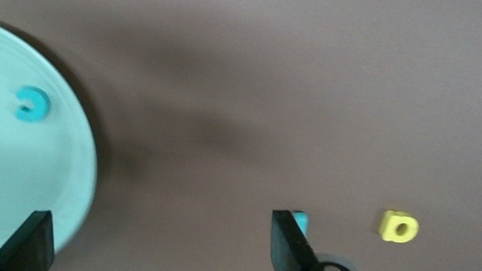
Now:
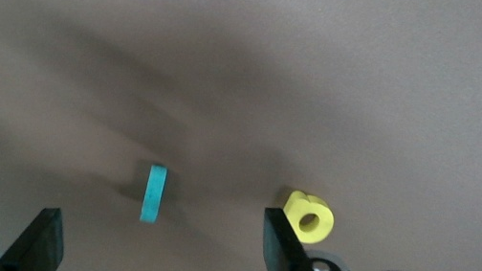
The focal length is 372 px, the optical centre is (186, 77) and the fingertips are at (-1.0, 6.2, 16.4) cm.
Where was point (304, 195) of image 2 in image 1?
[394, 212]
